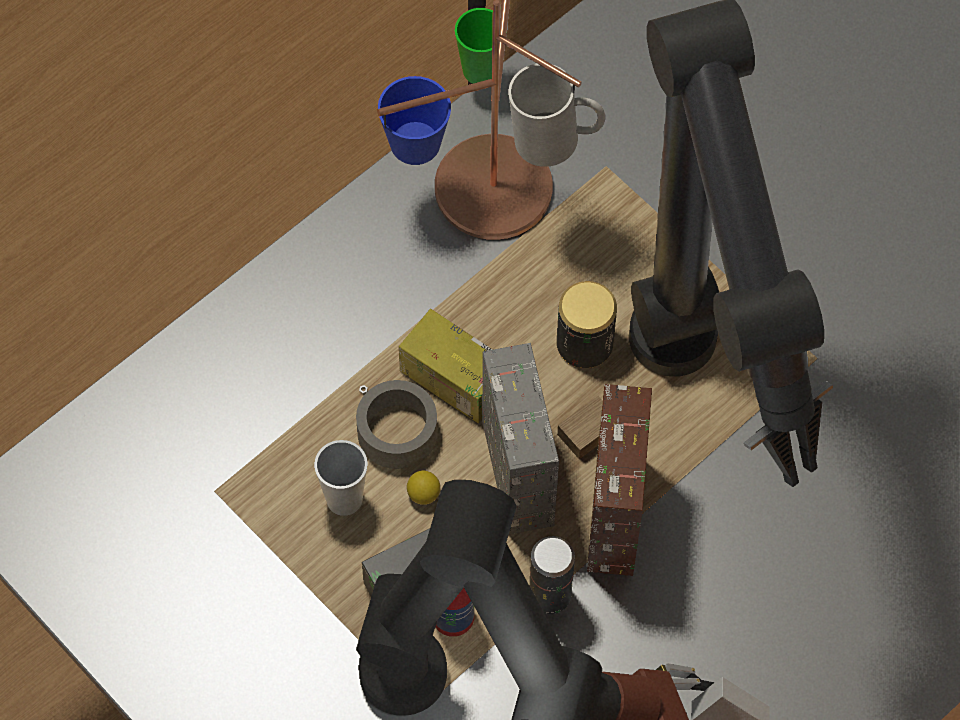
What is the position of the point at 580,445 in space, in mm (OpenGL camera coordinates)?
(127, -108, -3536)

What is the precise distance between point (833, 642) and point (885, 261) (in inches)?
21.36

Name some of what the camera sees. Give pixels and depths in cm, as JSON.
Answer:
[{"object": "box", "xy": [445, 362], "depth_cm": 353.8}, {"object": "ball", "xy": [423, 487], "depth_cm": 349.8}]

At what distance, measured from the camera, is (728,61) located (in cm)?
303.5

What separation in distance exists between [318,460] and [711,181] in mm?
695

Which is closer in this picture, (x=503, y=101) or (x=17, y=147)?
(x=503, y=101)

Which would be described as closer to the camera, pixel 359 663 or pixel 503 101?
pixel 359 663

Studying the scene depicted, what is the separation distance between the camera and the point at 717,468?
140.07 inches

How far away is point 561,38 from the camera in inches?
151.14

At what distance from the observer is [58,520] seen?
3523 mm

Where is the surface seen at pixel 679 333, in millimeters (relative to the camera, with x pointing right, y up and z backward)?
(252, 33, -3525)

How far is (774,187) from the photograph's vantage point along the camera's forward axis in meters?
3.738

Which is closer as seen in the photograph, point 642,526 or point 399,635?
point 399,635

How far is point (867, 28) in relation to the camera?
3.848 m

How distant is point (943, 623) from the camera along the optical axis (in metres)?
3.467

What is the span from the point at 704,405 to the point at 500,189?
0.406 m

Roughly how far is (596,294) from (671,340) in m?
0.111

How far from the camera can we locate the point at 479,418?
3.572m
